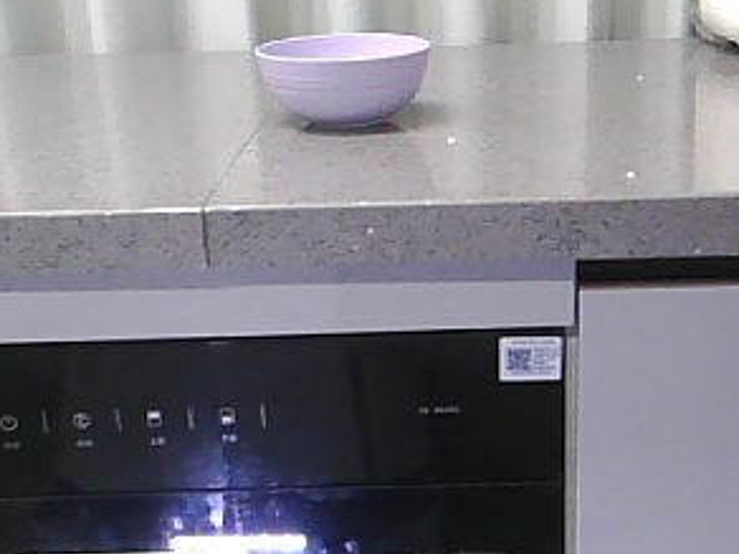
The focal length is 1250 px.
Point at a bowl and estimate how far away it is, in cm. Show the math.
Position in the image: (345, 82)
Opposite edges: (264, 80), (421, 80)
Apparent size = 421 − 264 = 157 px
Actual size ≈ 11.5 cm
Distance = focal length × actual size ÷ apparent size = 1250 × 11.5 ÷ 157 = 91.6 cm
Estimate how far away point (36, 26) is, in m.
1.366
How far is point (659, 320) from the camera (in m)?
0.784
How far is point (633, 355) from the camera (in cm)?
79.3
